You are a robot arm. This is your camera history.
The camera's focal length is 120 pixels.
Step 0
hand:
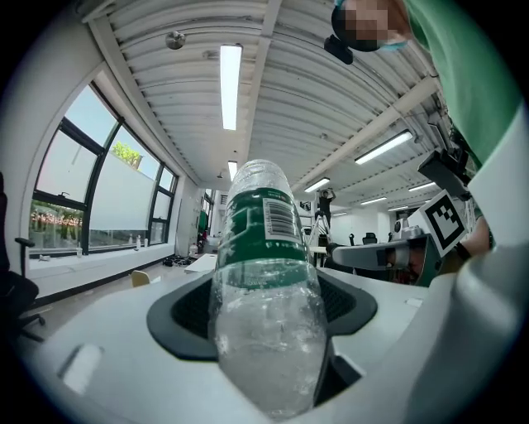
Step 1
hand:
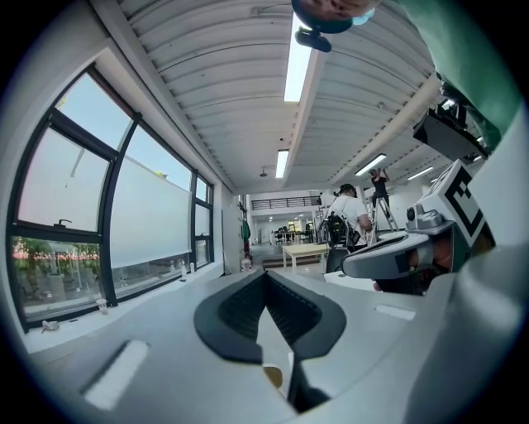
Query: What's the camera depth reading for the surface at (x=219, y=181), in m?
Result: 3.33 meters
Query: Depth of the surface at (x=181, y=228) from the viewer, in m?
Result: 2.02 meters
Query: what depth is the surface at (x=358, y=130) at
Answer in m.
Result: 1.86 meters
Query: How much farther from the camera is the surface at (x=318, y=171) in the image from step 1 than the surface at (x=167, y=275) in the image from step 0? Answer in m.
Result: 1.72 meters
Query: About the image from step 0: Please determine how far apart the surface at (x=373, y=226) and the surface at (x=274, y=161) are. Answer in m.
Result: 5.24 meters
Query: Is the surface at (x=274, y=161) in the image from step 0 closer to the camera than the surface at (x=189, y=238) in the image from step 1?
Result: No
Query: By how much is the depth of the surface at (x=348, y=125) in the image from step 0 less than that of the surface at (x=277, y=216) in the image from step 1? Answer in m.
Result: 3.82 meters
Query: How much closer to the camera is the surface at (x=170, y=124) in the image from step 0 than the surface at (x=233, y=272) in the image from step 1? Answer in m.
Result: 1.15 meters
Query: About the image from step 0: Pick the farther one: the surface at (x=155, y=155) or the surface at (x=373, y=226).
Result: The surface at (x=373, y=226)
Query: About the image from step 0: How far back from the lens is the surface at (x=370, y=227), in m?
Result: 4.57 meters
